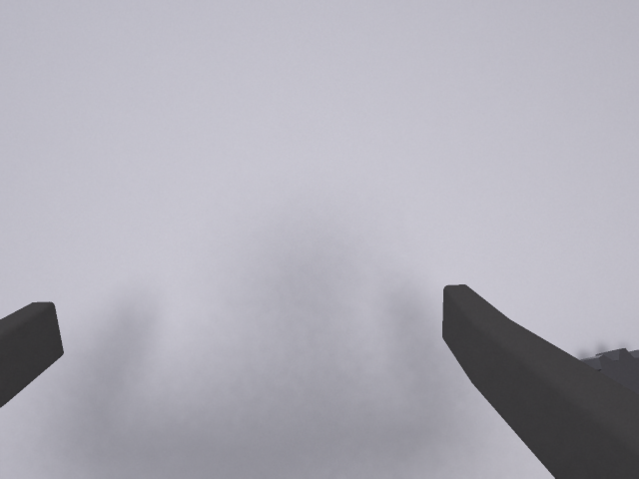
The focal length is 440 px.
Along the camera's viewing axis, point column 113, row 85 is 27.7 cm out.
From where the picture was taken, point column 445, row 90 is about 25.9 cm away.
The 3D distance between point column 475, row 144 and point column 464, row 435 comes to 15.1 cm.
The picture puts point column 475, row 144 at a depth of 24.5 cm.
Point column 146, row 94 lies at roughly 27.2 cm from the camera.
